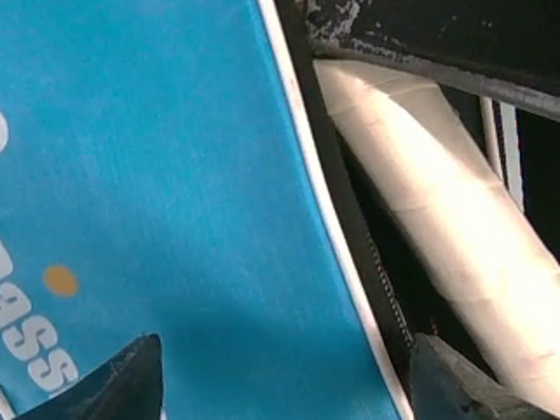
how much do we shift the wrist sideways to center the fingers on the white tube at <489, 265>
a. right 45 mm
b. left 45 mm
a.
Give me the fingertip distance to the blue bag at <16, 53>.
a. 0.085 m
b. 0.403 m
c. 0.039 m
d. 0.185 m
a.
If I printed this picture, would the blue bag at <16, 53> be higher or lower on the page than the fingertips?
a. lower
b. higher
b.
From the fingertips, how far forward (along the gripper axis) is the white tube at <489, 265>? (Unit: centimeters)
1.1 cm.
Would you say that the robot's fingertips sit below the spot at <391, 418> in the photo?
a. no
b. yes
a.
